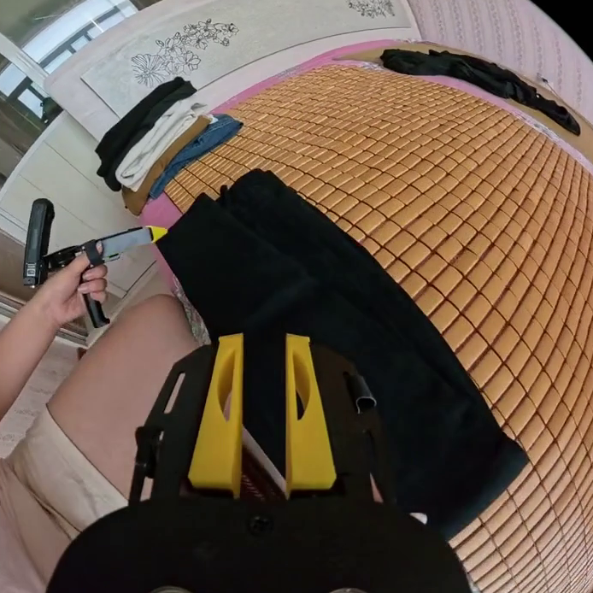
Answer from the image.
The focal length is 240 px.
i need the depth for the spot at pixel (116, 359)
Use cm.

27.8 cm.

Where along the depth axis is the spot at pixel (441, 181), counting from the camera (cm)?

38.6 cm.

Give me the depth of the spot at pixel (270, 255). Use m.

0.371 m.

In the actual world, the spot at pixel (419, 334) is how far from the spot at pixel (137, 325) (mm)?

407 mm.

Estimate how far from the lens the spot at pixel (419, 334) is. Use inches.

10.9 in.

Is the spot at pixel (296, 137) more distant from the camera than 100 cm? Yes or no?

No.

